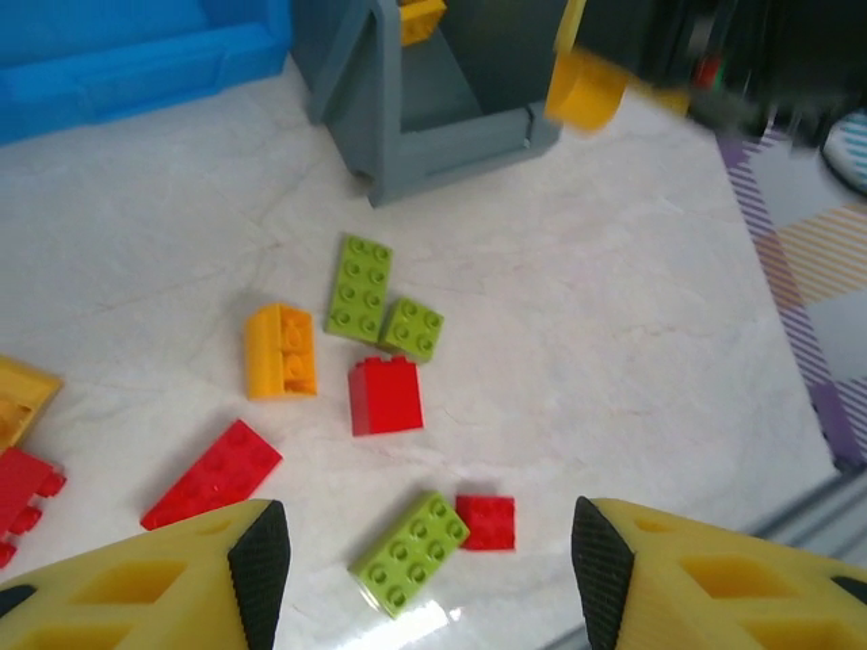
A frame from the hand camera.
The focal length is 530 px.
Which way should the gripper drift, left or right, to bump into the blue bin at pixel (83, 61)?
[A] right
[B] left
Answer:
[B]
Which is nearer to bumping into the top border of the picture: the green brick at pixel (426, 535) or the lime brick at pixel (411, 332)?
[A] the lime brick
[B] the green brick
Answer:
[A]
